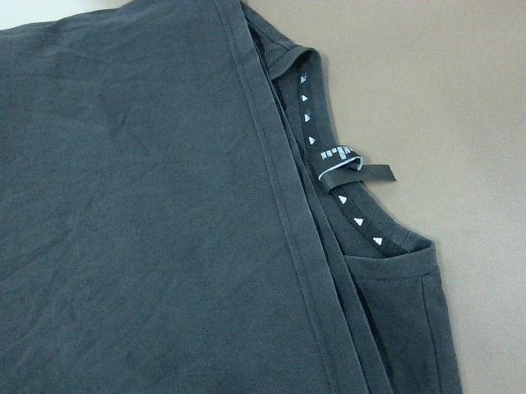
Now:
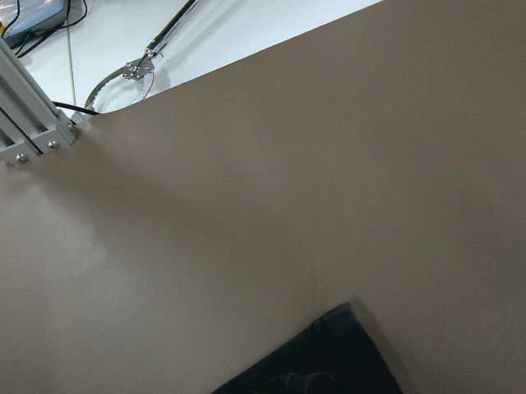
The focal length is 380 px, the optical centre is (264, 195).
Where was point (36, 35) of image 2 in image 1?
out of view
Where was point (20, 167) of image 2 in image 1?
out of view
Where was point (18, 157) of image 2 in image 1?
out of view
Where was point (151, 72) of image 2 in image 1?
out of view
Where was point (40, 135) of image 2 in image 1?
out of view
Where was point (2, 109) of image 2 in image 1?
out of view
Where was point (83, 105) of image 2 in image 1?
out of view
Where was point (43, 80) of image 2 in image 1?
out of view
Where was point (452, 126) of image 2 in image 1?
out of view
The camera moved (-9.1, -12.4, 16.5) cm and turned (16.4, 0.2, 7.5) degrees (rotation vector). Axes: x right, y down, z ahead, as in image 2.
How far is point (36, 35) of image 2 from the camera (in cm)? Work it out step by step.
In image 1: out of view, so can't triangulate
Depth ~ 71.0 cm
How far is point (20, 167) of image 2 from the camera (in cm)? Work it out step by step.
In image 1: out of view, so can't triangulate
Depth ~ 36.8 cm
